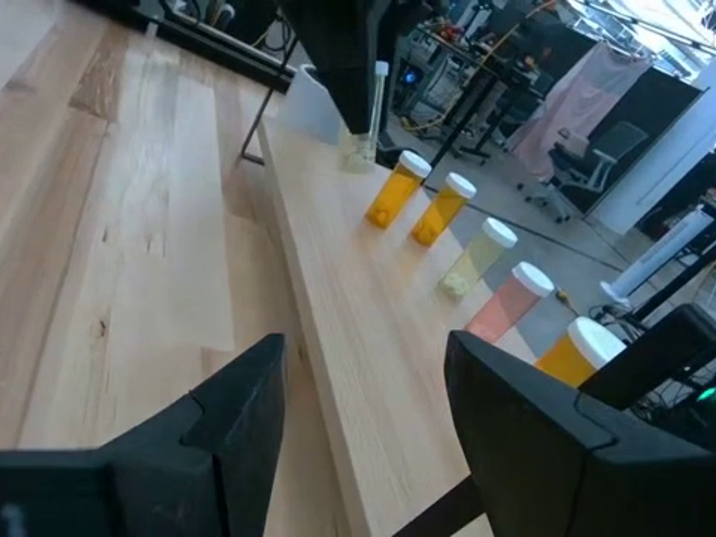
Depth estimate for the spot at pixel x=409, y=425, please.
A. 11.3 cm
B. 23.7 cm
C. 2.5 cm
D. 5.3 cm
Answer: B
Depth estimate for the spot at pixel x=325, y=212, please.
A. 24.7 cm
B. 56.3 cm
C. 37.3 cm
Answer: C
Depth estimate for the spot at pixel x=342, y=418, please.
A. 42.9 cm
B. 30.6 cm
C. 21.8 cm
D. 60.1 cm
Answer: C
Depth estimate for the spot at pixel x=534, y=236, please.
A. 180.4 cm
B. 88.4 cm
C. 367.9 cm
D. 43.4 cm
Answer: C
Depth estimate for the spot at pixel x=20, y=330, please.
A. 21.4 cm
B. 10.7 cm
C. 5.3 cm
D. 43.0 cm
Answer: A
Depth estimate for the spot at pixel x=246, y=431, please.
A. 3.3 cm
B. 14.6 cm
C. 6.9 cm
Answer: C
